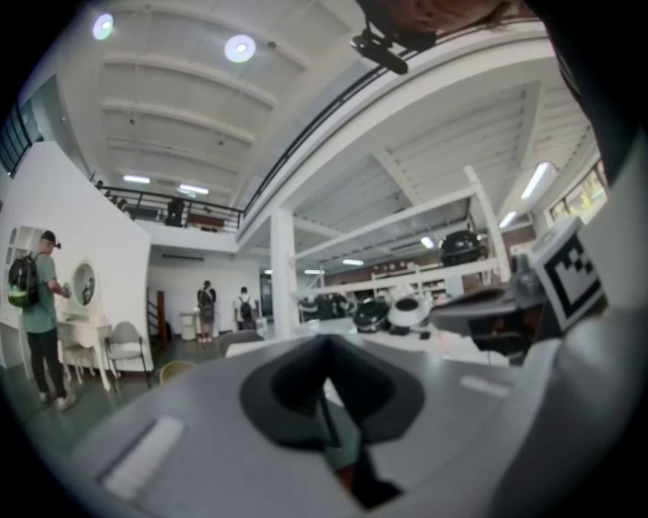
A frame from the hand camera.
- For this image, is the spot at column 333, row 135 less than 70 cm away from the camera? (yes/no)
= No.
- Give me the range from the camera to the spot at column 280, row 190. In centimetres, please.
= 200.9
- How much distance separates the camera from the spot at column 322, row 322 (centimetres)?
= 181.3
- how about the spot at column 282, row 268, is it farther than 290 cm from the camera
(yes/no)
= No.
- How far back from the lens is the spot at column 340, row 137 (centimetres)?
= 123.7
